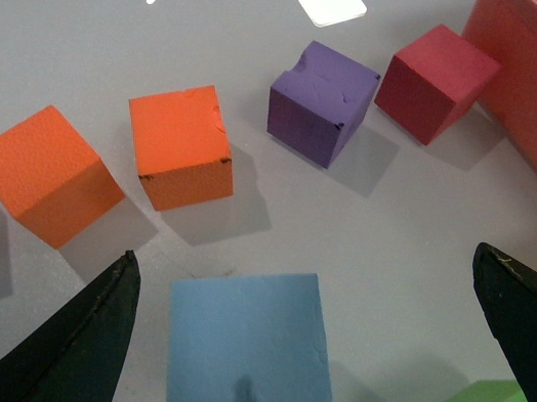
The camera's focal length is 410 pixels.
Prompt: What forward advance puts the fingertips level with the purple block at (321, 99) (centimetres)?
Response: About 19.0 cm.

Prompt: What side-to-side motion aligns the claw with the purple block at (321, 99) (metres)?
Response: My estimate is 0.035 m right.

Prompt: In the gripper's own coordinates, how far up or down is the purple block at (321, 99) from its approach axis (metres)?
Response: Go 0.035 m down.

